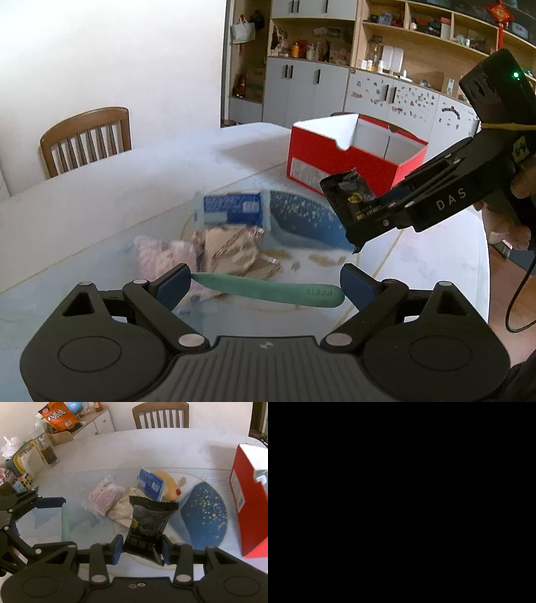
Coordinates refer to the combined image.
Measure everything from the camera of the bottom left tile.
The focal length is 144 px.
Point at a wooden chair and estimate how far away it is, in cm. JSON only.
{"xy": [160, 415], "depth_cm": 103.4}
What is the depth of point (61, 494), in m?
0.400
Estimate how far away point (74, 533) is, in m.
0.297
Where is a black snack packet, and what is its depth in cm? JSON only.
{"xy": [148, 524], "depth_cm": 13.3}
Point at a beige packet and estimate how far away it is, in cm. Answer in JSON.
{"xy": [124, 509], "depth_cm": 28.3}
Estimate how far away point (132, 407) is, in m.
1.034
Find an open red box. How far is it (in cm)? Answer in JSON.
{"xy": [254, 507], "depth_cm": 18.1}
